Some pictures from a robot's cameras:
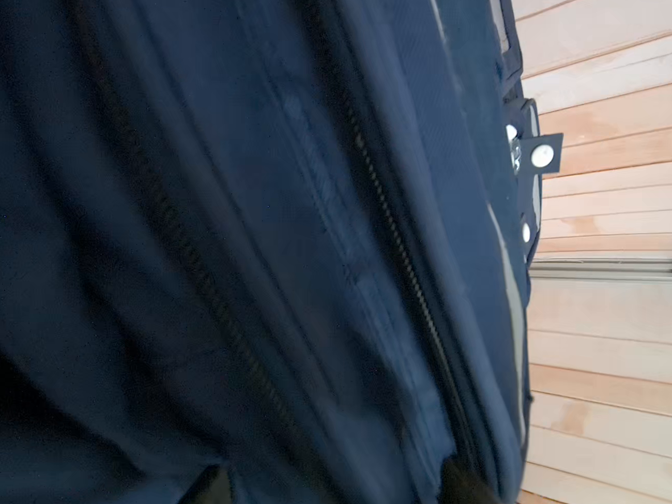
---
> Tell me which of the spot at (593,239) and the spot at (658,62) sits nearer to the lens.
The spot at (658,62).
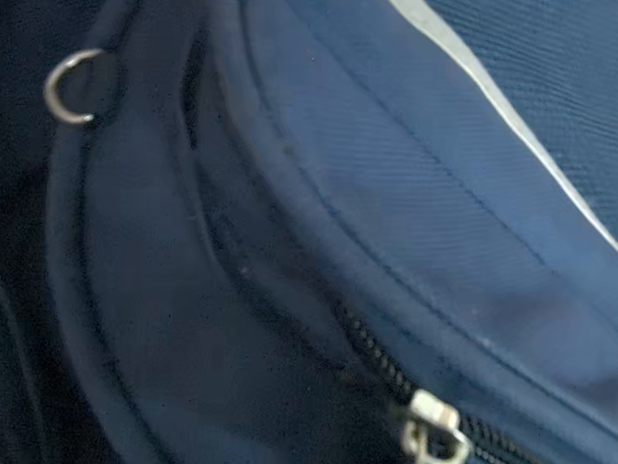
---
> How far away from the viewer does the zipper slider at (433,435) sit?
8.1 cm.
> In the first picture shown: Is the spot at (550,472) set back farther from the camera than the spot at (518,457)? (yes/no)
Yes.
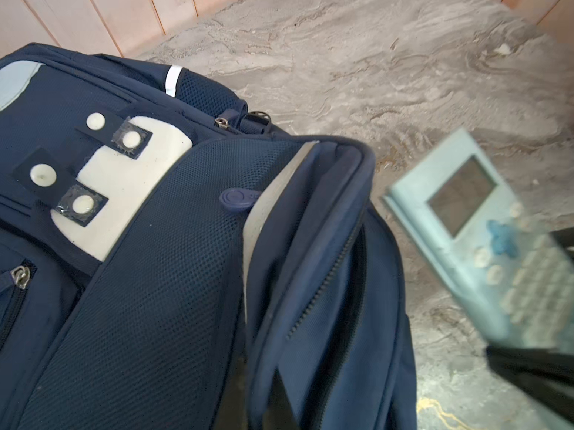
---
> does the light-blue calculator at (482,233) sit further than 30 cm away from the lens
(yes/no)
No.
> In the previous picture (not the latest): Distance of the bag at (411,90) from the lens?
9.0 cm.
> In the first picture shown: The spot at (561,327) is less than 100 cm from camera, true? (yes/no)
Yes.
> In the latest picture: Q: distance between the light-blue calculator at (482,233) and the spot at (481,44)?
38.2 cm.
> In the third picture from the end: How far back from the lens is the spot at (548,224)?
71.2 cm.
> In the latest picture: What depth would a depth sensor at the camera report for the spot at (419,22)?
41.0 cm.
